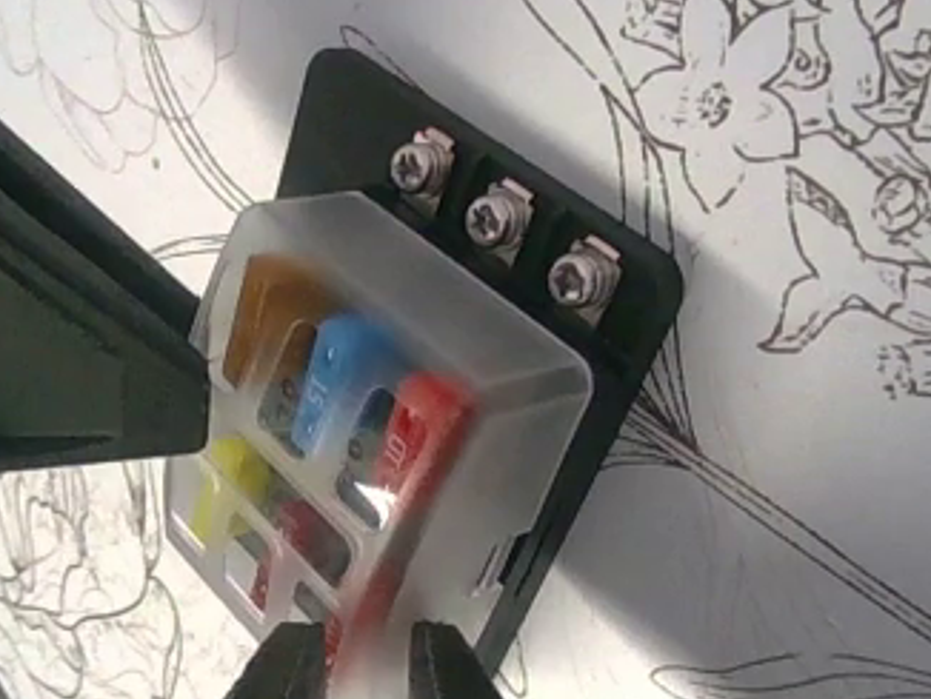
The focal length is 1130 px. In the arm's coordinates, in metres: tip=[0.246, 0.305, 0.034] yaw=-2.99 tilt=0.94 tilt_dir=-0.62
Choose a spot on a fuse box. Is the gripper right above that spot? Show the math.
Fuse box: at (401, 409)
Going straight down, the gripper lands at: (344, 647)
Error right in the image ≈ 0.010 m
Error up in the image ≈ 0.034 m
Image right, in the arm's axes = (cos(yaw), sin(yaw)) = (cos(-2.99), sin(-2.99)) = (-0.989, -0.151)
Image up, in the arm's axes = (-sin(yaw), cos(yaw)) = (0.151, -0.989)
Move = error right * image right + error up * image up = 0.010 * (-0.989, -0.151) + 0.034 * (0.151, -0.989) = (-0.005, -0.035) m
New position = tip + move = (0.246, 0.305) + (-0.005, -0.035) = (0.241, 0.270) m
Distance to move = sqrt((-0.005)^2 + (-0.035)^2) = 0.035 m
Lined up (within 0.02 m)? 0.035 >= 0.02, so no
